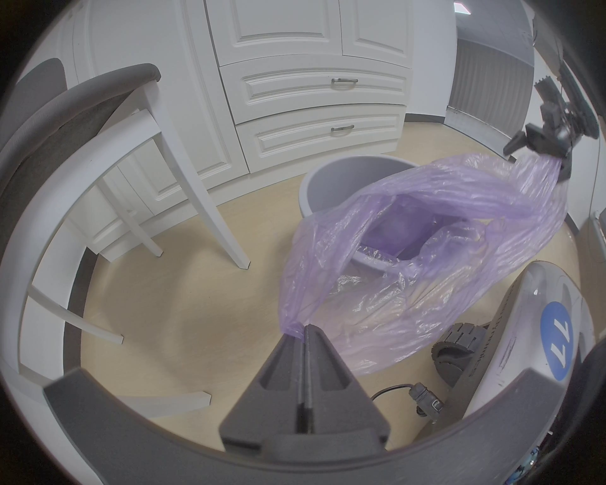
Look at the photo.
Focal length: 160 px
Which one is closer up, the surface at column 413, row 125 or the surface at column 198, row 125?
The surface at column 198, row 125
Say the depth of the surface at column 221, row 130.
0.409 m
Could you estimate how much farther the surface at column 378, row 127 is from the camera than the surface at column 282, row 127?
0.136 m
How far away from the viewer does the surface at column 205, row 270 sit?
0.422 m
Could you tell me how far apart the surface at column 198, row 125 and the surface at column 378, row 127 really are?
0.731 m
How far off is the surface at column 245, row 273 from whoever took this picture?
0.406 m
